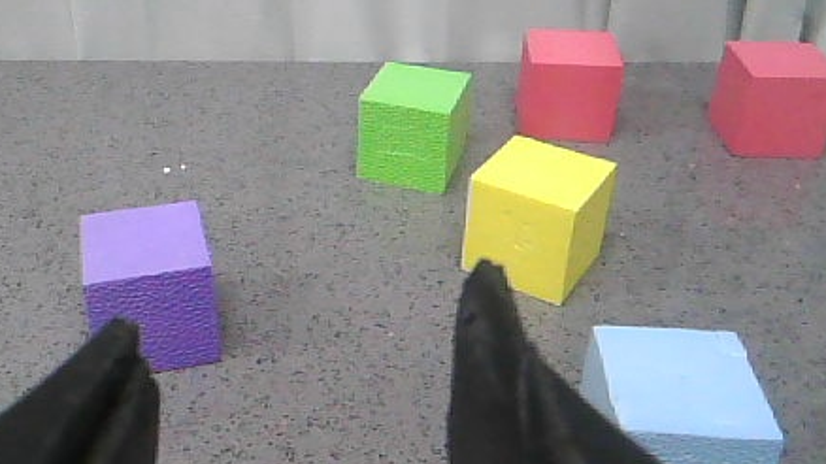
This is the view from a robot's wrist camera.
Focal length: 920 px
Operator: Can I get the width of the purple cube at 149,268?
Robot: 5.9 centimeters
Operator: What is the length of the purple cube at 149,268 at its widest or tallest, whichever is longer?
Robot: 8.2 centimeters
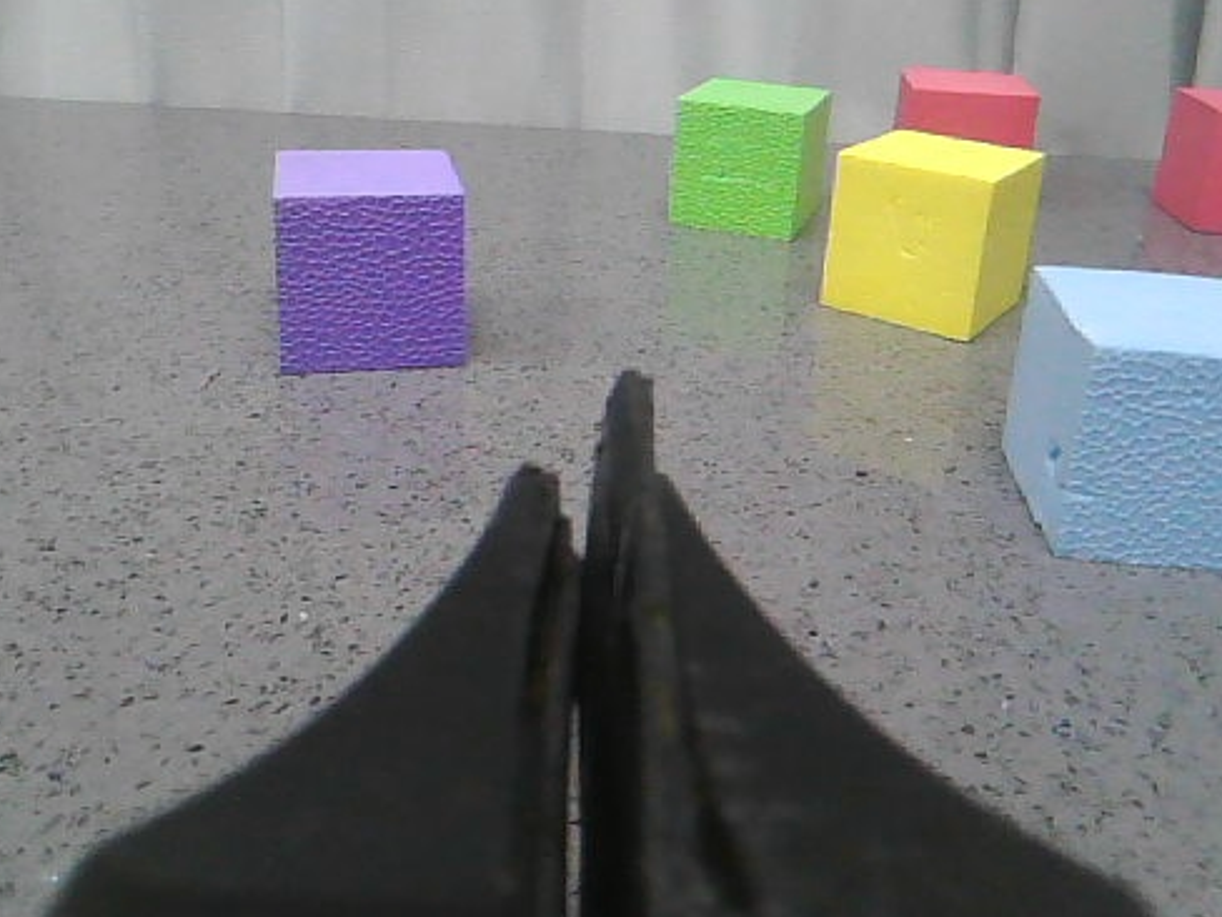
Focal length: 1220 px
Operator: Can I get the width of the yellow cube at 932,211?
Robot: 7.8 centimeters
